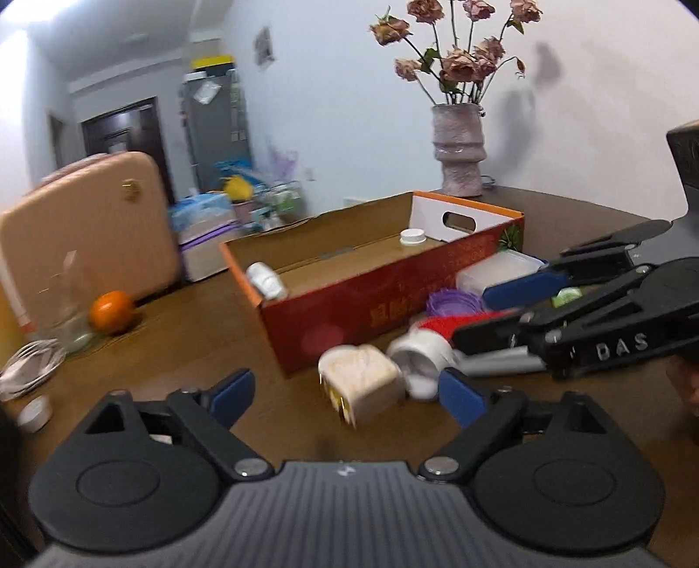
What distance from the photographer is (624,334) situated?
8.4 cm

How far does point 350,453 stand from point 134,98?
5.001 metres

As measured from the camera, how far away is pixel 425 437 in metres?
0.194

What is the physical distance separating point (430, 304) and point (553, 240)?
31.7 cm

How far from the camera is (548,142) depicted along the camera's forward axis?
69.5 centimetres

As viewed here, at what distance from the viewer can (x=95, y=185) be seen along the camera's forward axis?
1.149 ft

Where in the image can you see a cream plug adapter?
(361, 382)

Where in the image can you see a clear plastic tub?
[498,267]

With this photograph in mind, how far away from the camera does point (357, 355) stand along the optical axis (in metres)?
0.229

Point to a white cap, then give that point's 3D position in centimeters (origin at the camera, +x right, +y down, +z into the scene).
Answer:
[412,237], at (9.6, -8.2, 49.2)

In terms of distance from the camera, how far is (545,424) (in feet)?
0.264

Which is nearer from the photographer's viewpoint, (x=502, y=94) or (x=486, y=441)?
(x=486, y=441)

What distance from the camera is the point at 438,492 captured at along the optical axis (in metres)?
0.051

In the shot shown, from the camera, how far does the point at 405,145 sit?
120.3cm

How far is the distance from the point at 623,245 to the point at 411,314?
0.665ft

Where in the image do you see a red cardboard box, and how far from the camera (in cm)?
[350, 306], 27.1 cm

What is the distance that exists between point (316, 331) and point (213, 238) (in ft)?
1.071

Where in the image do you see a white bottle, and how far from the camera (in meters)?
(264, 280), 0.395 meters

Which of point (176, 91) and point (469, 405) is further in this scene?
point (176, 91)

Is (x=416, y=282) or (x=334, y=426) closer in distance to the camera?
(x=334, y=426)

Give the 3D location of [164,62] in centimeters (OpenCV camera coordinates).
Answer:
(-255.5, -316.7, 313.4)

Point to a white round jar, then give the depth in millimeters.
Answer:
(420, 354), 211 millimeters

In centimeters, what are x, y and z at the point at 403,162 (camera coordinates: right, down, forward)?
(22.2, -52.6, 125.1)
